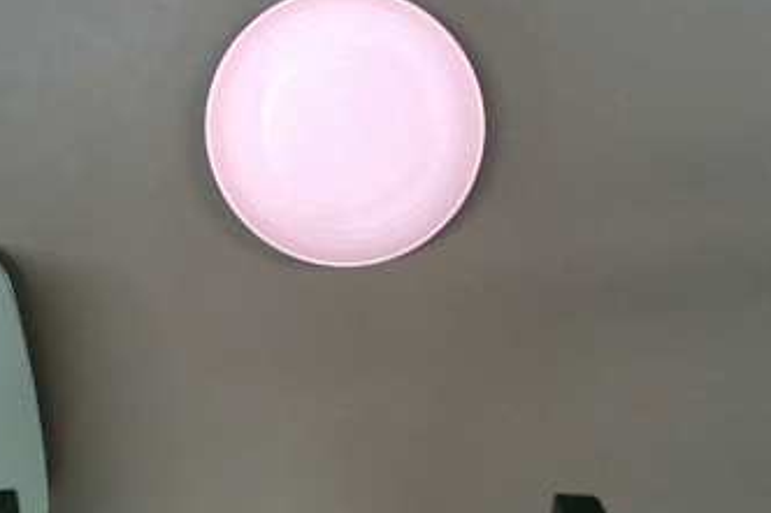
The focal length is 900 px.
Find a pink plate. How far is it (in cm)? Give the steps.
Position in the image: (347, 105)
Edges: (246, 27), (443, 224)
Apparent size = sqrt((443 - 246)^2 + (224 - 27)^2) = 279 px
True size ≈ 20.0 cm
Distance = focal length * true size / apparent size = 900 * 20.0 / 279 = 64.5 cm
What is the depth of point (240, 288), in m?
0.685
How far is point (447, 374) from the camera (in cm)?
68.8
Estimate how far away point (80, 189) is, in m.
0.678
